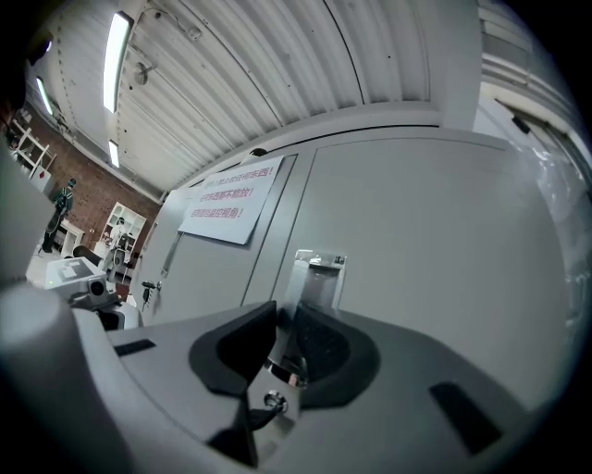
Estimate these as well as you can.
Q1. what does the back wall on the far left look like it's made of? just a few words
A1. reddish-brown brick

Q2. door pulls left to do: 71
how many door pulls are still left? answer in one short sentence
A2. there are 71 door pulls left to do.

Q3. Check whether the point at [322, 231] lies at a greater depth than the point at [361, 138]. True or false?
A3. False.

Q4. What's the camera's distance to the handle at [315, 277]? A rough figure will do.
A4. About 12 centimetres.

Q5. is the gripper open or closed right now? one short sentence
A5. it's nearly closed, with just a small gap between the fingertips.

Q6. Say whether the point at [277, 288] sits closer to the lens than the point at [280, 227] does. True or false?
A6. True.

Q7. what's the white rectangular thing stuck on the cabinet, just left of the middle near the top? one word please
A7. sign

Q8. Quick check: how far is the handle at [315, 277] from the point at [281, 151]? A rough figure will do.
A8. About 21 centimetres.

